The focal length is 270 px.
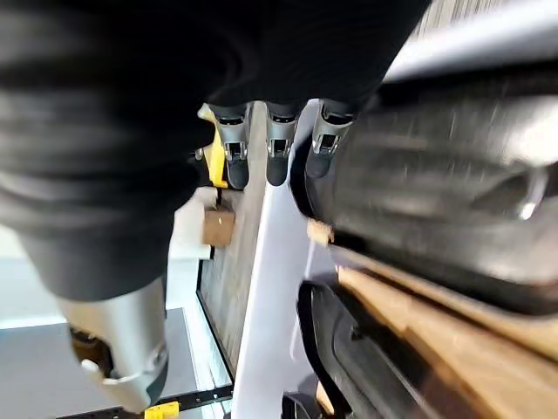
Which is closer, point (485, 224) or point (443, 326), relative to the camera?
point (485, 224)

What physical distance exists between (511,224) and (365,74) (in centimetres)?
18.8

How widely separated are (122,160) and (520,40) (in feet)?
0.767

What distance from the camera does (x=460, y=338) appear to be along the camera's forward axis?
0.240 metres

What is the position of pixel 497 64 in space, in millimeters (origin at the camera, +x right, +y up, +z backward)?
(163, 111, -192)

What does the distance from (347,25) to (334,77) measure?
0.66 inches

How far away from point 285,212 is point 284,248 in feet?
0.181

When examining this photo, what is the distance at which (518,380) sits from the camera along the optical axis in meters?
0.201

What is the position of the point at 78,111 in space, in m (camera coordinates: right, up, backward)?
(-0.030, 0.018, -0.044)

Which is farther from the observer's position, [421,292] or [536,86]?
[421,292]

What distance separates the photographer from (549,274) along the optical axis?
6.90 inches

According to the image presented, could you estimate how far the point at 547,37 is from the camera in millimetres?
152

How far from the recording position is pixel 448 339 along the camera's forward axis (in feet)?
0.818

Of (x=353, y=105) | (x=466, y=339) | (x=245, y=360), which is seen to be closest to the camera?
(x=353, y=105)

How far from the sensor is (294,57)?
0.066m

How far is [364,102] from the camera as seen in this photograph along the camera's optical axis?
0.340 feet

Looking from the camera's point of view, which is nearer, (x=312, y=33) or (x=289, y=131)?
(x=312, y=33)

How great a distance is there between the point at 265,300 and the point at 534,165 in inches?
13.30

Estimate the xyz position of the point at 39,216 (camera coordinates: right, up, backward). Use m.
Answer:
(-0.041, 0.001, -0.050)

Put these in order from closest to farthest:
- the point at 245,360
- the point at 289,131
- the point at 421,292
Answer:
the point at 289,131 → the point at 421,292 → the point at 245,360

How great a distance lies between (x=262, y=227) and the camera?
386 millimetres

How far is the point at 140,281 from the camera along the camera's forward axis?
2.51 inches
